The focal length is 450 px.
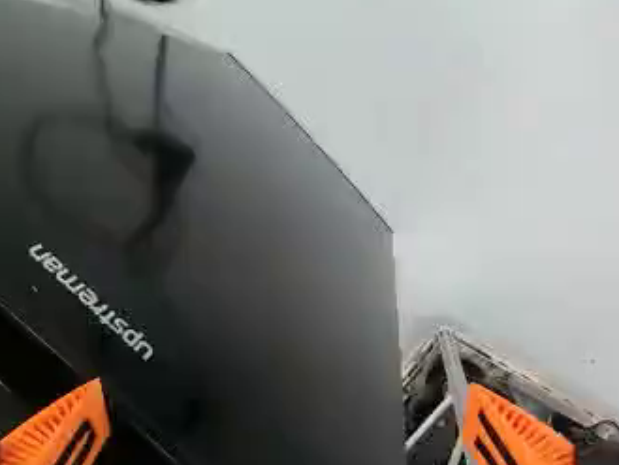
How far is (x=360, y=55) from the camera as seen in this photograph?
0.861 metres

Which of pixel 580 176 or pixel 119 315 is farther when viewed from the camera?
pixel 580 176

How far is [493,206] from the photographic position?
2.924 ft

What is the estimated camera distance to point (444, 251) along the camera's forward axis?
3.036 ft

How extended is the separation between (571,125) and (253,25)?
59.0 centimetres

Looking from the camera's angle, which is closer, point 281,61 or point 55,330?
point 55,330

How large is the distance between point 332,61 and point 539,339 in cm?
69.1

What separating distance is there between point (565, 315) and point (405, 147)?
18.44 inches

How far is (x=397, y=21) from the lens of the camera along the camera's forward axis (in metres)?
0.840

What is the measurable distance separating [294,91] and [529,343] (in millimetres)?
698

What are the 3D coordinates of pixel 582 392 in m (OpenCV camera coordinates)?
(0.581, 0.342, 0.950)

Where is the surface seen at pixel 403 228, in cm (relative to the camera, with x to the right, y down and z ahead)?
(18.7, -0.4, 92.6)

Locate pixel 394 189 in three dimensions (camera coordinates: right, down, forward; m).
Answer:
(0.163, -0.080, 0.908)

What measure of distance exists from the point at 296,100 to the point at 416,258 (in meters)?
0.390

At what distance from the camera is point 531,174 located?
2.850 ft

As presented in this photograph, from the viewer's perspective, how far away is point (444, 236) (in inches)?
36.14

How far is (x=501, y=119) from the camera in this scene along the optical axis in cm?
85.5

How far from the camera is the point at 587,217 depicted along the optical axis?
2.866ft

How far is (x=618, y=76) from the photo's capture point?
81.5 cm

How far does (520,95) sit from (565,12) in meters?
0.133

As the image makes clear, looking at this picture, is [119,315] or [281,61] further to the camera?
[281,61]
